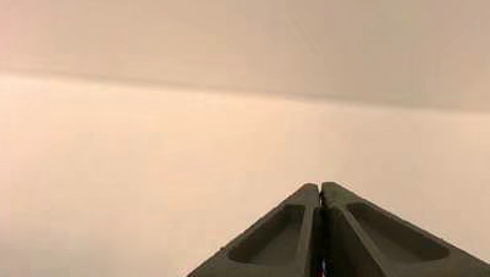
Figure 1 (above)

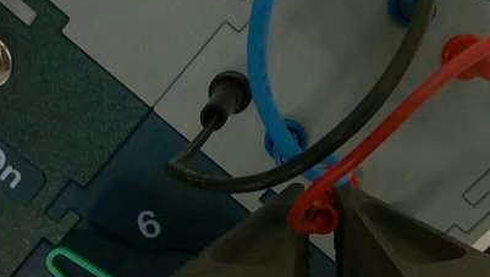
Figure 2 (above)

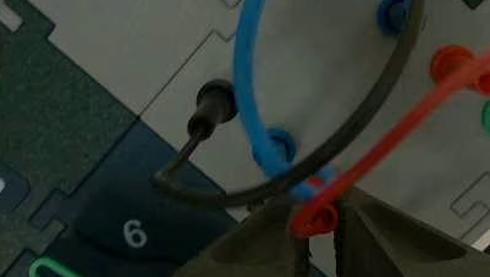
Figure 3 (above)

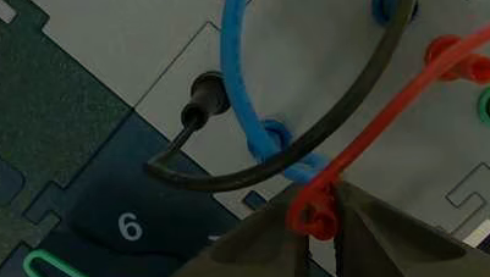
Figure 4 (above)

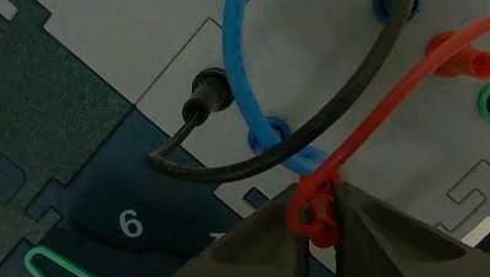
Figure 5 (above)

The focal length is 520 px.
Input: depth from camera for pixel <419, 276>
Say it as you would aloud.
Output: eight centimetres
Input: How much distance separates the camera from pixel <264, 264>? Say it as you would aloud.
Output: nine centimetres
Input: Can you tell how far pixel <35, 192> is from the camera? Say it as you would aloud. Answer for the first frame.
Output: sixty-four centimetres
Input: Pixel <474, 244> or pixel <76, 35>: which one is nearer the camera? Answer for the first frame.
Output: pixel <474, 244>
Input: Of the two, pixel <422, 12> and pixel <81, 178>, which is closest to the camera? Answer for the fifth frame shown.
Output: pixel <422, 12>
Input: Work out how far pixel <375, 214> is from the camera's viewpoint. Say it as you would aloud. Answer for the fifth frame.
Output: eleven centimetres
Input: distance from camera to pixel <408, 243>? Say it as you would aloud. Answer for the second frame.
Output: ten centimetres
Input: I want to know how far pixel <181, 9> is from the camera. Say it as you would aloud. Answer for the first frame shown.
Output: sixty-seven centimetres
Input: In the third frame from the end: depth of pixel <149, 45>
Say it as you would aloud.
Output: sixteen centimetres
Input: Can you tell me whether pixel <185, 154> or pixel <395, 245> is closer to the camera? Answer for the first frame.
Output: pixel <395, 245>
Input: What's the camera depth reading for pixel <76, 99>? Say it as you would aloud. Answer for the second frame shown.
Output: seventeen centimetres
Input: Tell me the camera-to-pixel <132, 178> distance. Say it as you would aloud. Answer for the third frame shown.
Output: eighteen centimetres
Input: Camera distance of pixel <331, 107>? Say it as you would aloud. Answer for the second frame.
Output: sixteen centimetres
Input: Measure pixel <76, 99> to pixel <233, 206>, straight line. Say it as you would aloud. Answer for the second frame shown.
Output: six centimetres
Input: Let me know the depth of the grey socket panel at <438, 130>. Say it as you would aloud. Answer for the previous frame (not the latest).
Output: sixteen centimetres
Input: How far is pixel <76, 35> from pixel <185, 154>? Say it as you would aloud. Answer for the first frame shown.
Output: twenty-five centimetres
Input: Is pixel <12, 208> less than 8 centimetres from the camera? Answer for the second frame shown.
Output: no
